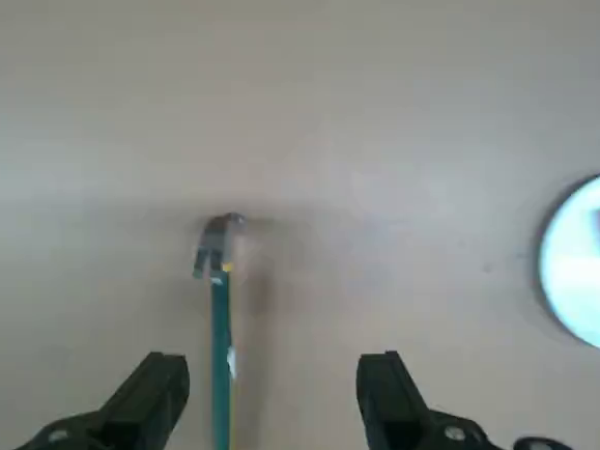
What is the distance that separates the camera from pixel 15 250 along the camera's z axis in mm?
420

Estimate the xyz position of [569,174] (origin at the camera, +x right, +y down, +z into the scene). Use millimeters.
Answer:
(272, -51, 402)

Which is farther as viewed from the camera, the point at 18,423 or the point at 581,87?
the point at 18,423

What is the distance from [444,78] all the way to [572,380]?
339mm

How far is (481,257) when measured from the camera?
408 millimetres

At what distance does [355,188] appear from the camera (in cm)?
40.8

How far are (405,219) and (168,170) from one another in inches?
9.75

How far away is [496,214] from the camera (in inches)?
15.97

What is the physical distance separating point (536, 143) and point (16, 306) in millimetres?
567

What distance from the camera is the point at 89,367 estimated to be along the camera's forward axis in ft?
1.388

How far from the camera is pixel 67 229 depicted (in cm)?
41.8

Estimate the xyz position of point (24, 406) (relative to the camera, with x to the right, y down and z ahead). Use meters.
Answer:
(-0.299, 0.197, 0.427)

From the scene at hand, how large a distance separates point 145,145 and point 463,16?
344mm

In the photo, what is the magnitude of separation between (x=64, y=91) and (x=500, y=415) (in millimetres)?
564

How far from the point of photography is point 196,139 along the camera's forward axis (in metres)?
0.410

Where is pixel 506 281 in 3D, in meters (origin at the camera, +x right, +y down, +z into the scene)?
(0.212, 0.058, 0.408)

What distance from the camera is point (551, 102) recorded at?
0.399 metres

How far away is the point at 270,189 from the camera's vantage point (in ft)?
1.346

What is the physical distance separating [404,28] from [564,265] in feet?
0.942
